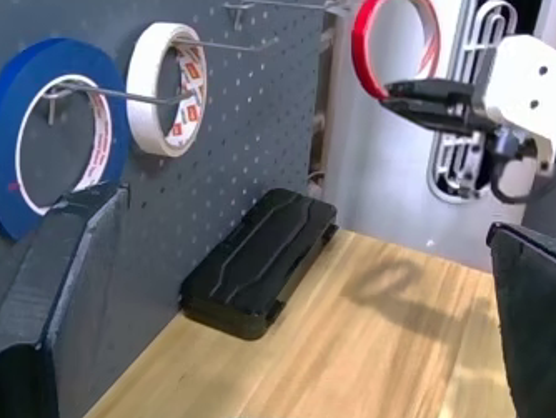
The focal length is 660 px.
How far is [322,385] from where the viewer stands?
51.8 cm

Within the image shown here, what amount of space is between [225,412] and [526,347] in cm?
42.5

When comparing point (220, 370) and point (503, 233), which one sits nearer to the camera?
point (503, 233)

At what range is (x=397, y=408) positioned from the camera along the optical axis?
49.5 centimetres

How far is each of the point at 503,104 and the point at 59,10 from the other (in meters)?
0.262

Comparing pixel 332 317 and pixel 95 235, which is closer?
pixel 95 235

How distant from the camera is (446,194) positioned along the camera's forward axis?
0.986m

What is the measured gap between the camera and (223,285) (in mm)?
565

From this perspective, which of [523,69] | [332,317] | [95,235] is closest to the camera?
[95,235]

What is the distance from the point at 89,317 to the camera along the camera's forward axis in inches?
4.12

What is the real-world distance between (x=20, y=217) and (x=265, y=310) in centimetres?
25.9

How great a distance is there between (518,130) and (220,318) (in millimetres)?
290

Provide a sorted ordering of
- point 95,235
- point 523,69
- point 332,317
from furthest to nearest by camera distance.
1. point 332,317
2. point 523,69
3. point 95,235

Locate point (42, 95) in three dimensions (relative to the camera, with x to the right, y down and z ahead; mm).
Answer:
(-123, -59, 337)

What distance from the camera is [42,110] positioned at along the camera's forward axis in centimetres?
33.9

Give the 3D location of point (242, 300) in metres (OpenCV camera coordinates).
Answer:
(-0.032, 0.078, 0.559)

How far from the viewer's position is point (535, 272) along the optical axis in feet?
0.338

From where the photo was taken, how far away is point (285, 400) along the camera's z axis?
0.506 m

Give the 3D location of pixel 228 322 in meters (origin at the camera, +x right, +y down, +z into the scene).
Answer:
(-0.043, 0.097, 0.562)

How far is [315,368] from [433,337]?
108 millimetres

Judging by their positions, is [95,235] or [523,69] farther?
[523,69]

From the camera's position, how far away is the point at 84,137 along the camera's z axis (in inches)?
14.60
